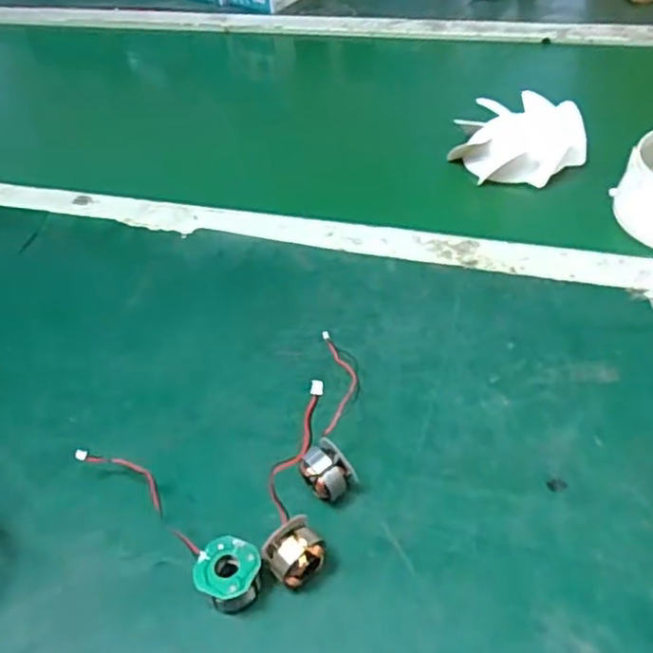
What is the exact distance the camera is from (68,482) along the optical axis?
0.399 metres

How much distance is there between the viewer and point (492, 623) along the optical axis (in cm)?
32.5

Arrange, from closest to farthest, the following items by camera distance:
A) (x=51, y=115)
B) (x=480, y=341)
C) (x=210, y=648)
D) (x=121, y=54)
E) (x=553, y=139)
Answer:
(x=210, y=648) → (x=480, y=341) → (x=553, y=139) → (x=51, y=115) → (x=121, y=54)

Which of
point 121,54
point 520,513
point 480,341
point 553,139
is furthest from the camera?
point 121,54

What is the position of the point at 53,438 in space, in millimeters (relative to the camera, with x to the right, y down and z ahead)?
(-168, 69, 423)

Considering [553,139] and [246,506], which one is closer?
[246,506]

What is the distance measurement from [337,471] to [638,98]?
0.776 meters

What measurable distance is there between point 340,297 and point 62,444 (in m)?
0.210

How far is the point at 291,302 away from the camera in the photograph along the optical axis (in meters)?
0.498

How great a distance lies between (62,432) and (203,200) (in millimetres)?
673

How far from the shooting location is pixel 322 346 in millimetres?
465

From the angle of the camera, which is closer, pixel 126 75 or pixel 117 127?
pixel 117 127

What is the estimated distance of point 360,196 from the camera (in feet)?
3.653

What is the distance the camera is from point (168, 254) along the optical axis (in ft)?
1.808

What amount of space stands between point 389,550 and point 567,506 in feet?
0.322

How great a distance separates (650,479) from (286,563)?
0.201 metres

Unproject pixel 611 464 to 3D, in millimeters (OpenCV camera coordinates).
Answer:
(158, 77, 381)

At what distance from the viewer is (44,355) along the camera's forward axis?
478mm

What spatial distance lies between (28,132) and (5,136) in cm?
3.4

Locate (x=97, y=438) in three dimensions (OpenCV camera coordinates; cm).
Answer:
(-14.0, 6.8, 41.9)

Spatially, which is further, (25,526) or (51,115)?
(51,115)

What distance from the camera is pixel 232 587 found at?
0.327 meters

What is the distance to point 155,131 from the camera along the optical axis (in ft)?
3.538
